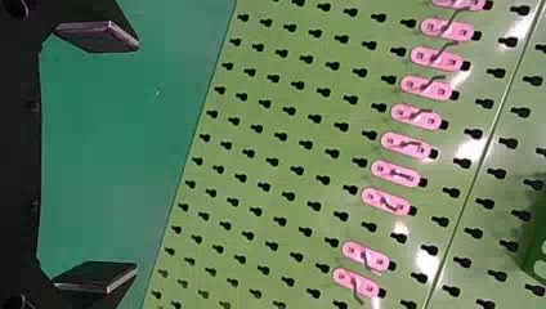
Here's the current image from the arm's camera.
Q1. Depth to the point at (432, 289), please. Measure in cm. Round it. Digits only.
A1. 51

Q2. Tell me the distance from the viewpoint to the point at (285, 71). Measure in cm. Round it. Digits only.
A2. 60

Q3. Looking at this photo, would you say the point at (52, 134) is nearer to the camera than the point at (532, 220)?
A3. Yes.

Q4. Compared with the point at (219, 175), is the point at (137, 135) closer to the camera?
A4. Yes.

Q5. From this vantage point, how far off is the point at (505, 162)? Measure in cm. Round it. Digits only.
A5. 48

